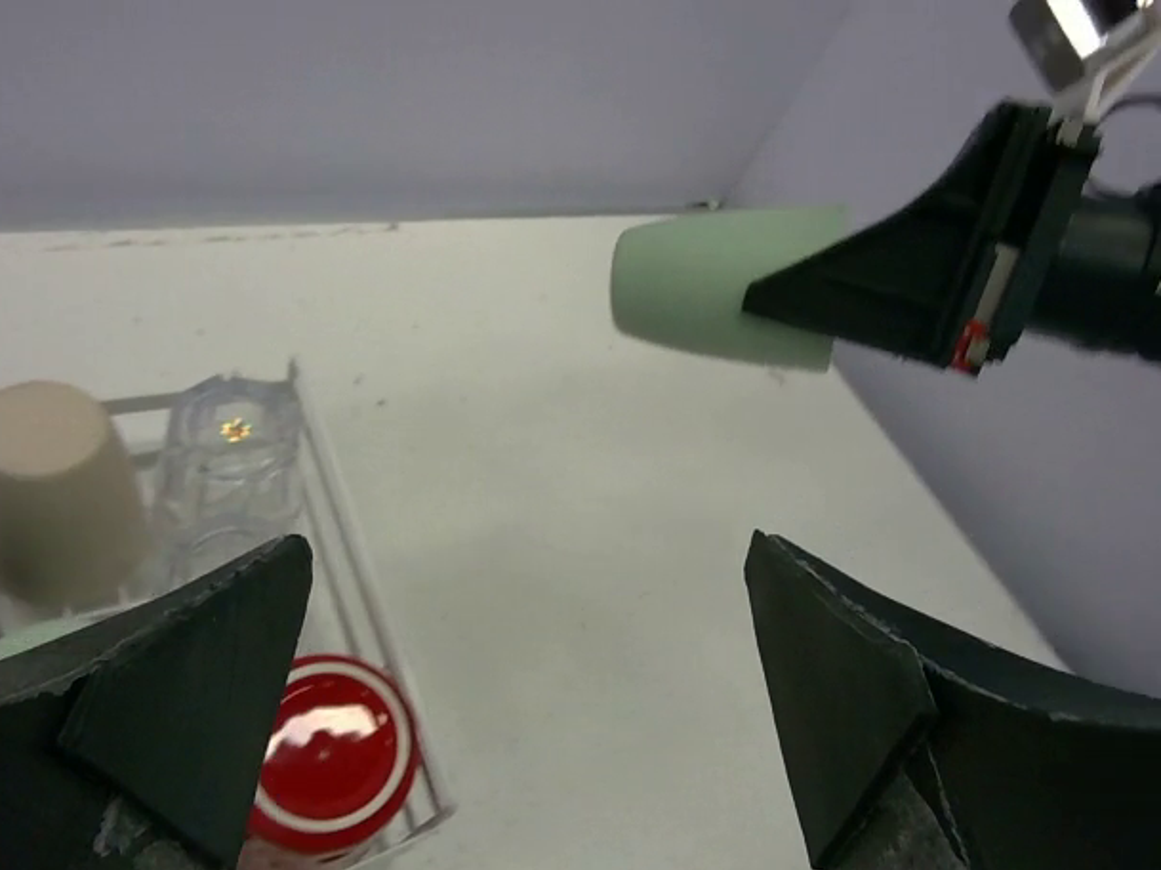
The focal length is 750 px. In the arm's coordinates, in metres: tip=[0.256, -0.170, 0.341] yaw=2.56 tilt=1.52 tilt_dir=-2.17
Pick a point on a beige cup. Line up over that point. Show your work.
Beige cup: at (52, 504)
Going straight down, the gripper lands at: (369, 824)
Gap right in the image ≈ -0.155 m
Gap up in the image ≈ 0.111 m
Image right, in the arm's axes = (cos(yaw), sin(yaw)) = (cos(2.56), sin(2.56)) = (-0.836, 0.549)
Image up, in the arm's axes = (-sin(yaw), cos(yaw)) = (-0.549, -0.836)
Move = gap right × image right + gap up × image up = -0.155 × (-0.836, 0.549) + 0.111 × (-0.549, -0.836) = (0.069, -0.178) m
Target = tip + move = (0.256, -0.170) + (0.069, -0.178) = (0.325, -0.348) m
Length of the move = √(0.069² + (-0.178)²) = 0.191 m
Lined up before the move (within 0.02 m)? 0.191 ≥ 0.02, so no
